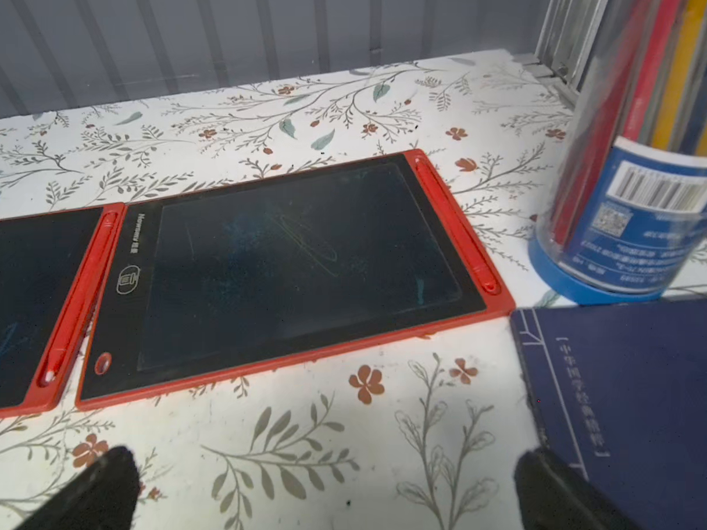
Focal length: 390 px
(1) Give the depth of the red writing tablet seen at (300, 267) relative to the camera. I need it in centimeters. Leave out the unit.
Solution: 22.3
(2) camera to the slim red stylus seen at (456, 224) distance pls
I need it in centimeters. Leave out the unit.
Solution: 23.8
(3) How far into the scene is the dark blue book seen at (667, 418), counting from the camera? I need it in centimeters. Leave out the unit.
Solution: 15.0
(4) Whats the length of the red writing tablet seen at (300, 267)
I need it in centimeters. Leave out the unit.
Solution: 21.5
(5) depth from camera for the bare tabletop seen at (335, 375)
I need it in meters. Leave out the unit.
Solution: 0.183
